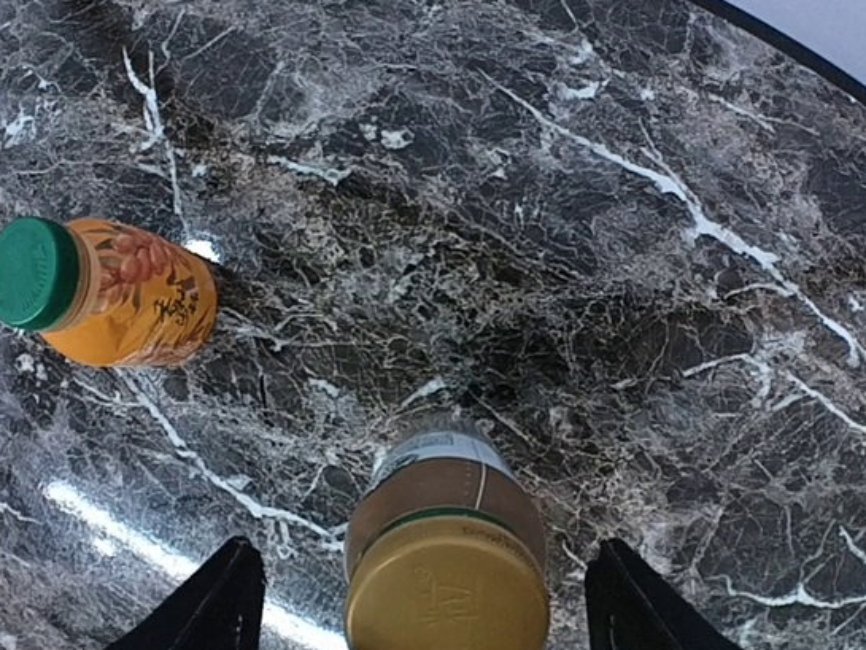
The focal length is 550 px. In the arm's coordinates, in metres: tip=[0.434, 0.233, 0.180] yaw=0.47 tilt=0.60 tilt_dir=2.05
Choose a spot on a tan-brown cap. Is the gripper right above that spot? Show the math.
Tan-brown cap: pixel (448, 598)
Going straight down, the gripper lands at: (426, 570)
Gap right in the picture ~ 0.004 m
Gap up in the picture ~ -0.005 m
Picture right, in the arm's axes = (cos(yaw), sin(yaw)) = (cos(0.47), sin(0.47)) = (0.892, 0.453)
Picture up, in the arm's axes = (-sin(yaw), cos(yaw)) = (-0.453, 0.892)
Move = gap right * picture right + gap up * picture up = 0.004 * (0.892, 0.453) + (-0.005) * (-0.453, 0.892) = (0.006, -0.003) m
New position = tip + move = (0.434, 0.233) + (0.006, -0.003) = (0.440, 0.230) m
Length of the move = sqrt(0.006**2 + (-0.003)**2) = 0.007 m
Lined up (within 0.02 m)? 0.007 < 0.02, so yes
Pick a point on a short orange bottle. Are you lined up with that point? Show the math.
Short orange bottle: pixel (113, 296)
Going straight down, the gripper lands at: (426, 570)
Gap right in the picture ~ -0.117 m
Gap up in the picture ~ 0.064 m
Picture right, in the arm's axes = (cos(yaw), sin(yaw)) = (cos(0.47), sin(0.47)) = (0.892, 0.453)
Picture up, in the arm's axes = (-sin(yaw), cos(yaw)) = (-0.453, 0.892)
Move = gap right * picture right + gap up * picture up = -0.117 * (0.892, 0.453) + 0.064 * (-0.453, 0.892) = (-0.133, 0.004) m
New position = tip + move = (0.434, 0.233) + (-0.133, 0.004) = (0.301, 0.237) m
Length of the move = sqrt((-0.133)**2 + 0.004**2) = 0.133 m
Lined up (within 0.02 m)? 0.133 >= 0.02, so no
